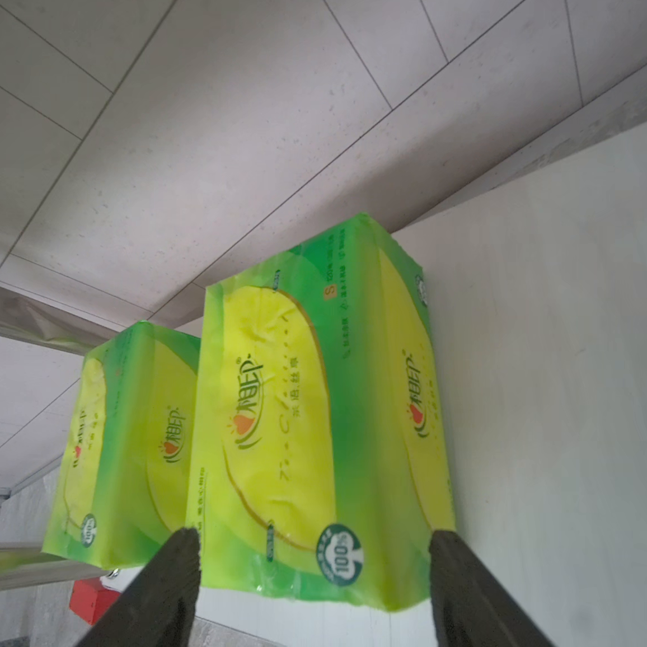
Q1. State the gripper-frame displacement from the fingertips to the green pack near [302, 418].
A1. 0.4 centimeters to the left, 0.1 centimeters up and 4.5 centimeters forward.

